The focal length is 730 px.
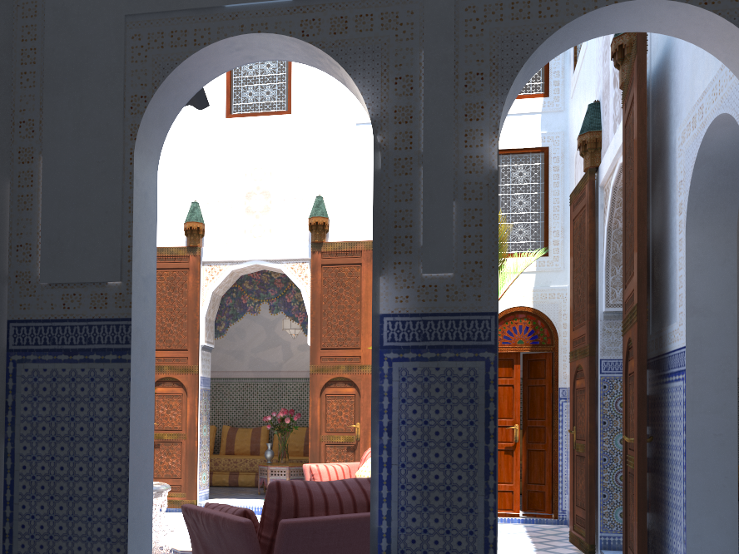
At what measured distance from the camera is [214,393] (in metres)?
9.16

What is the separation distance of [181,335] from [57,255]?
4.82m

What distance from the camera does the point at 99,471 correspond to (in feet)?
6.64

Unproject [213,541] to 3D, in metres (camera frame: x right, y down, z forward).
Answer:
(-0.61, 1.02, 2.71)

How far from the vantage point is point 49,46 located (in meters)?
2.29

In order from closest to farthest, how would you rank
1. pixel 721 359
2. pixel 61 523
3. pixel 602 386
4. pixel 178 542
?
1. pixel 61 523
2. pixel 721 359
3. pixel 602 386
4. pixel 178 542

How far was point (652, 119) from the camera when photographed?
350cm

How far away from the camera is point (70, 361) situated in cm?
210

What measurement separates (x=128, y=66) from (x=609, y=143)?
3.18 meters

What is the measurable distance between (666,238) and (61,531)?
2.59 metres

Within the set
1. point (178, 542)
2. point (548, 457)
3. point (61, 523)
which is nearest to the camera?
point (61, 523)

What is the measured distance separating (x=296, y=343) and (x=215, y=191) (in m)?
2.62

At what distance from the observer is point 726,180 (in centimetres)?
280

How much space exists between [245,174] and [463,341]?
5506 millimetres

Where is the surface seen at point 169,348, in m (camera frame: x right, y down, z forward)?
(-1.90, 0.67, 6.84)

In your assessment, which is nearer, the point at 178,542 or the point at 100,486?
the point at 100,486

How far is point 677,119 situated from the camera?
10.1ft

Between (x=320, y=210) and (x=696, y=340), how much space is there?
4.49 metres

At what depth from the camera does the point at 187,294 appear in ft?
22.7

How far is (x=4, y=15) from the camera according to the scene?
2351 mm

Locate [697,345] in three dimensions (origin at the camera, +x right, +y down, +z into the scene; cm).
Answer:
(123, 26, 276)

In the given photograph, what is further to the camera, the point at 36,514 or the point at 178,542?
the point at 178,542

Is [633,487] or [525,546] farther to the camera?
[525,546]
